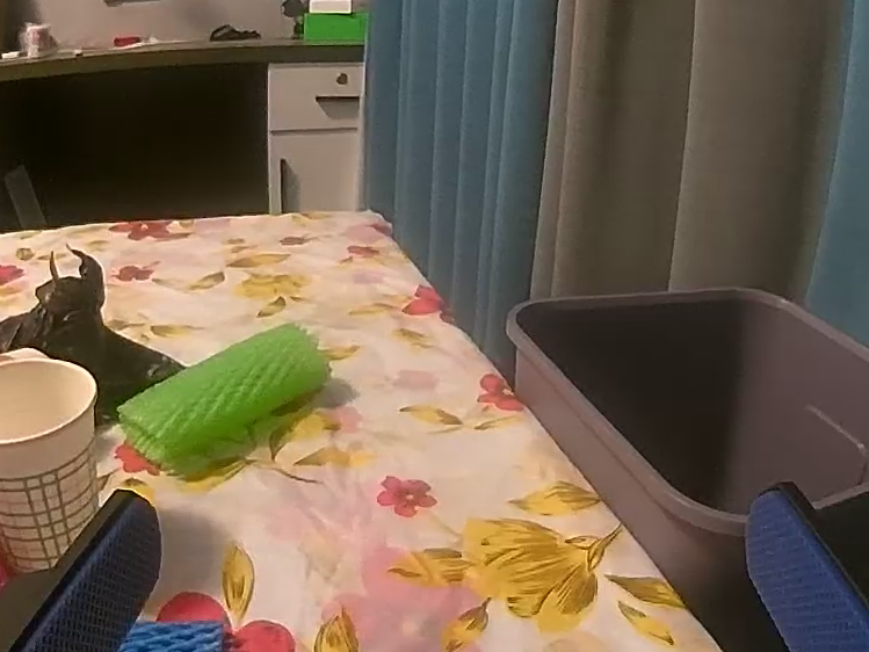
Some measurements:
Would the green sponge-like roll appear on the right or left if this photo were shown unmirrored? left
Which vertical edge of the picture, left or right, is nearest to the green sponge-like roll? left
